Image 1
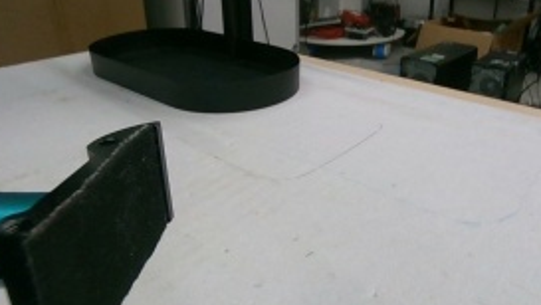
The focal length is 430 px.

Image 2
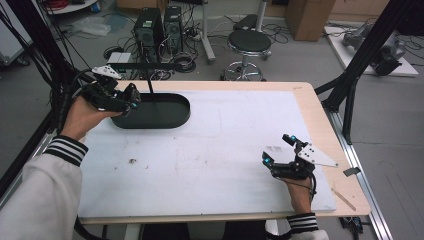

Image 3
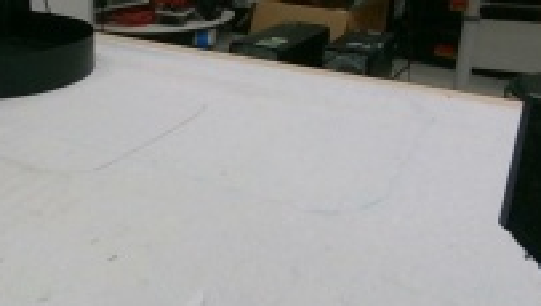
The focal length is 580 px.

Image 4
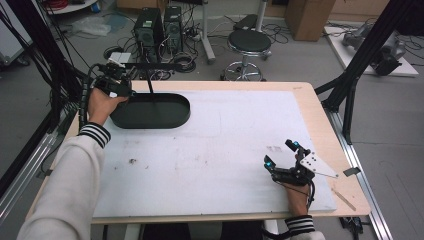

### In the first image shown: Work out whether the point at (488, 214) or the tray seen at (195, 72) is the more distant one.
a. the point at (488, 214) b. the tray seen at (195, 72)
b.

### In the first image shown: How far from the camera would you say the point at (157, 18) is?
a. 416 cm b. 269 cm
b.

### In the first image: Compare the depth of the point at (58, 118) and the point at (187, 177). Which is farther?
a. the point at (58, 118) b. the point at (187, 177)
a.

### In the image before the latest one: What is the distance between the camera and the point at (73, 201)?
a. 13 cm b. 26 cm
b.

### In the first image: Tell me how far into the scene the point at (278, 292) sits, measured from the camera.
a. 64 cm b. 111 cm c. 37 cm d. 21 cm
d.

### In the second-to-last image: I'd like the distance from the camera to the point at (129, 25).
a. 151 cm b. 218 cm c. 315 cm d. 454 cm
c.

